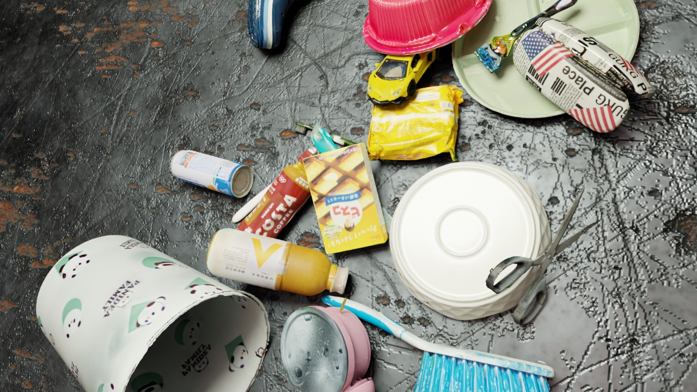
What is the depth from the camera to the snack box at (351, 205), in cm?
69.1
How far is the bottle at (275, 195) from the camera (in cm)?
74.3
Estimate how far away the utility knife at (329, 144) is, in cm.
72.7
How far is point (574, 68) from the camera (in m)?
0.57
